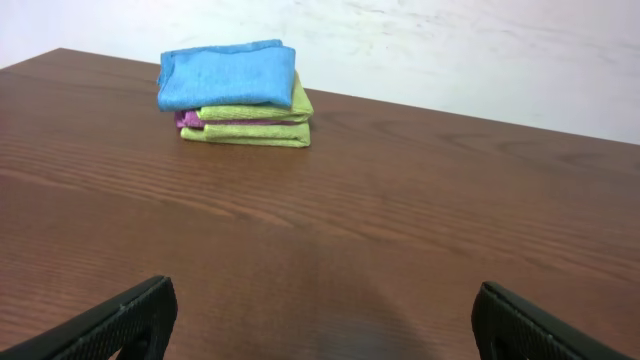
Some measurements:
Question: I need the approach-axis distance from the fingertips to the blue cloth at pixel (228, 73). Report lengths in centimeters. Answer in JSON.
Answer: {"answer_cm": 35.6}

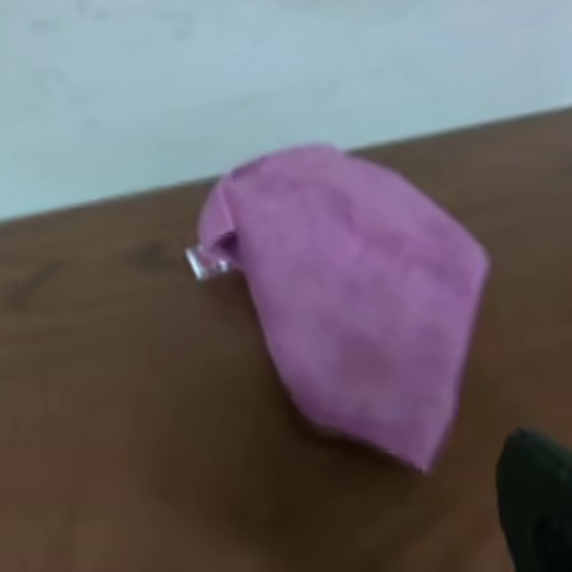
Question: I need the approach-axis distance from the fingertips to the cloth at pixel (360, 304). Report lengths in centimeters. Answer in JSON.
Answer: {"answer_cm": 23.0}

